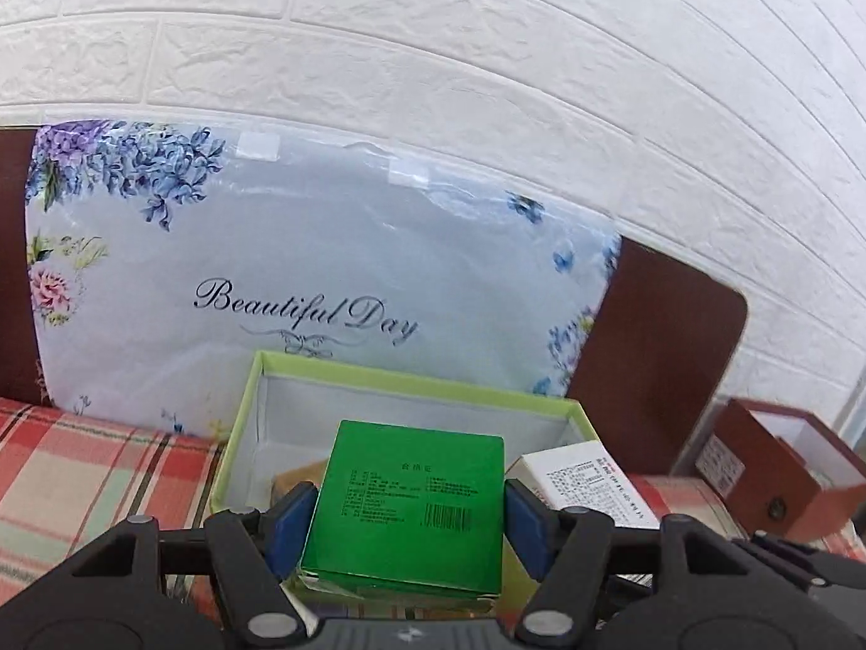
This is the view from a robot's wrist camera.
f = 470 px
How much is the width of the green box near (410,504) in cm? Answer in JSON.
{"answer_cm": 5.2}
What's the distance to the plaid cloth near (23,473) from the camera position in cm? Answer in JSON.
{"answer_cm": 27.2}
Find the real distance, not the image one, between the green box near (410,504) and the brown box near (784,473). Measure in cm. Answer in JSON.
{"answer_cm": 49.4}
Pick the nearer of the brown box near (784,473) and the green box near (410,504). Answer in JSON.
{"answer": "green box"}
